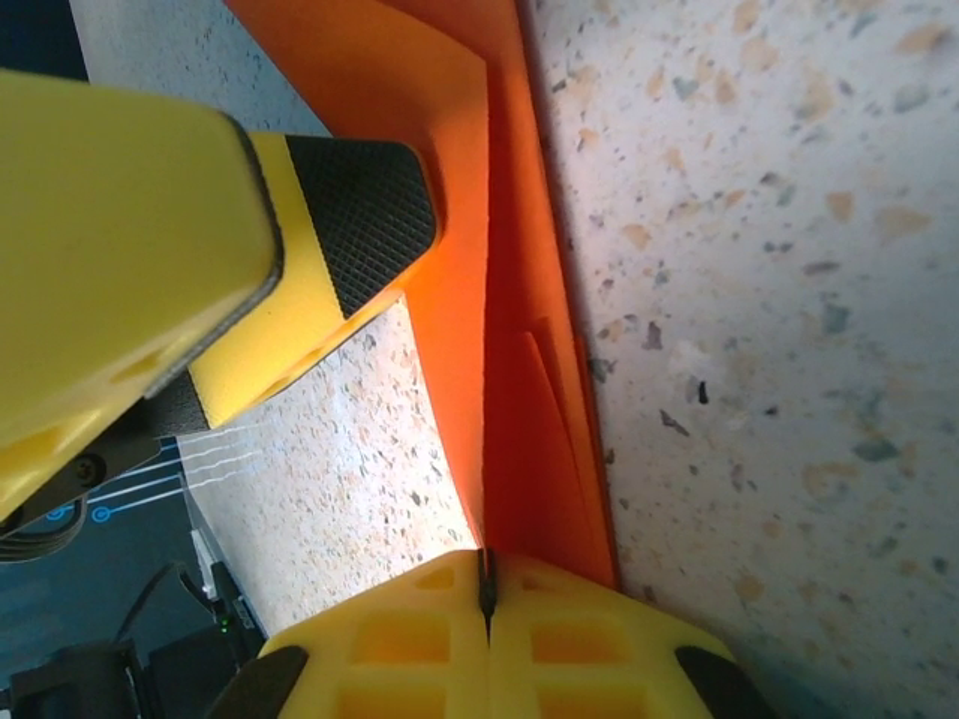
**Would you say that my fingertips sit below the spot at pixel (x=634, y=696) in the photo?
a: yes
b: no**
b: no

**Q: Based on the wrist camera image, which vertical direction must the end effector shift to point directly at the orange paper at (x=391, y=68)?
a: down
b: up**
b: up

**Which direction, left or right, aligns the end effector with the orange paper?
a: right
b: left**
b: left

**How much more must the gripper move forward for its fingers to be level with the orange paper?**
3 centimetres

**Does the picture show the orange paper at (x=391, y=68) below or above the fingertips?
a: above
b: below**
a: above

